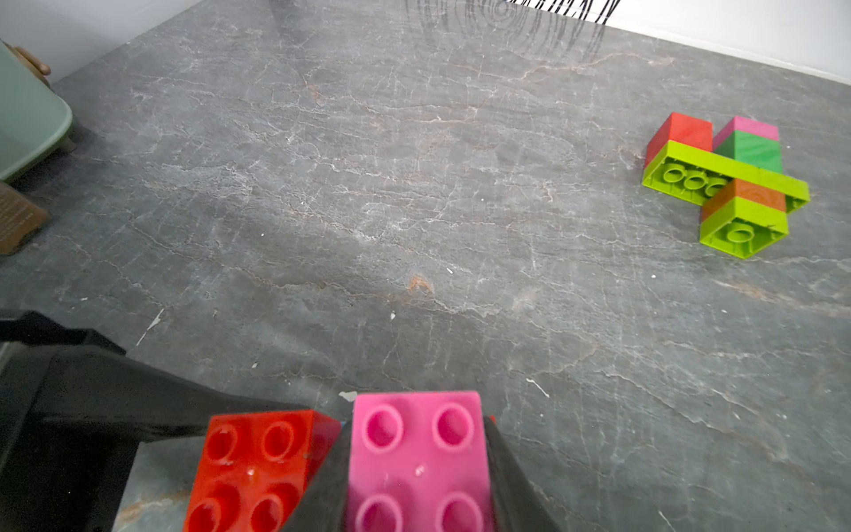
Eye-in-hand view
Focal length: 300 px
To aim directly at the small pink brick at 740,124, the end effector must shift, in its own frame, up.
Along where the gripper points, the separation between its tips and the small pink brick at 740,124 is 21 centimetres.
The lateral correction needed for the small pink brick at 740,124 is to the right.
